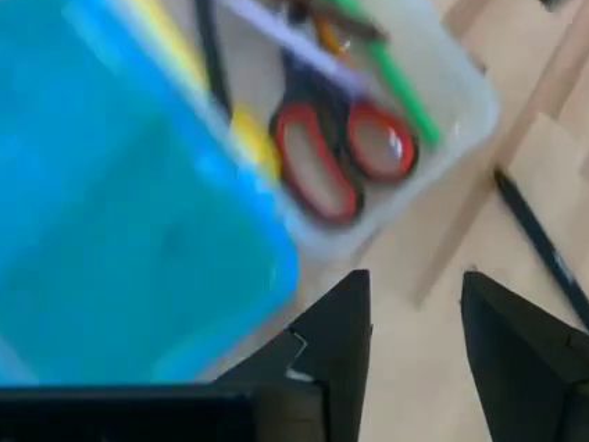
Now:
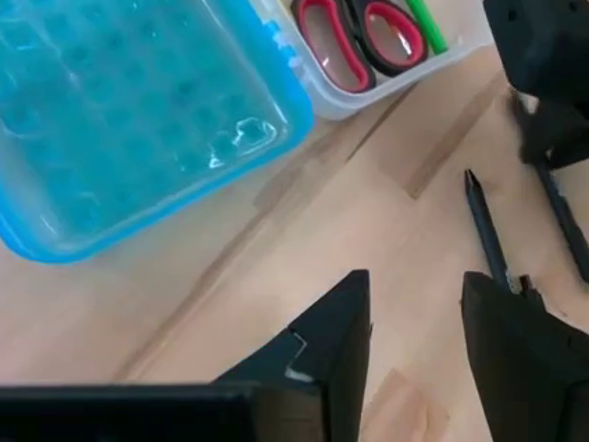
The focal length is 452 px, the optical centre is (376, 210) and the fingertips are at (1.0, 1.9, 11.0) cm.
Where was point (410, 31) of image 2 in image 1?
[399, 130]
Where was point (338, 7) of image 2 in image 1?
[319, 118]
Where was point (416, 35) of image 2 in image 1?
[405, 134]
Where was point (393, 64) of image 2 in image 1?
[384, 173]
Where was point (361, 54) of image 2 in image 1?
[349, 166]
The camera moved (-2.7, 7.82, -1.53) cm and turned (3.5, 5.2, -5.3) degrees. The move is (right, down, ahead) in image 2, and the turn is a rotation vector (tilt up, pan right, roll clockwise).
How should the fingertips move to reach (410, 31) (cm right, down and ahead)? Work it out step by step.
Match in image 1: (399, 130)
Lens distortion: small
Without the rotation = (399, 130) rotated by (-3.5, -5.2, 5.3) degrees = (364, 159)
Parallax in y = 159 − 31 = 128 px
Pixels from centre = 159 − 210 = -51 px
Depth = (focal length × move down − pixels from centre × move ahead) / parallax = (452 × 7.82 − (-51) × (-1.53)) / 128 = (3534.64 − 78.03) / 128 = 3456.61 / 128 = 27.0 cm
Right of the camera = (x − centre x) × depth / focal length = (410 − 376) × 27.0 / 452 = 2.0 cm
Down from the camera = (y − centre y) × depth / focal length = (31 − 210) × 27.0 / 452 = -10.7 cm
From the fingertips = (right, down, depth) − fingertips = (2.0, -10.7, 27.0) − (1.0, 1.9, 11.0) = (1.0, -12.6, 16.0) cm
Is that point where the fingertips would close? no
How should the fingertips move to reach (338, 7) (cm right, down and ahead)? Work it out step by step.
Match in image 1: (319, 118)
Lens distortion: small
Without the rotation = (319, 118) rotated by (-3.5, -5.2, 5.3) degrees = (285, 139)
Parallax in y = 139 − 7 = 132 px
Pixels from centre = 139 − 210 = -71 px
Depth = (focal length × move down − pixels from centre × move ahead) / parallax = (452 × 7.82 − (-71) × (-1.53)) / 132 = (3534.64 − 108.63) / 132 = 3426.01 / 132 = 26.0 cm
Right of the camera = (x − centre x) × depth / focal length = (338 − 376) × 26.0 / 452 = -2.2 cm
Down from the camera = (y − centre y) × depth / focal length = (7 − 210) × 26.0 / 452 = -11.7 cm
From the fingertips = (right, down, depth) − fingertips = (-2.2, -11.7, 26.0) − (1.0, 1.9, 11.0) = (-3.2, -13.6, 15.0) cm
Is that point where the fingertips would close? no
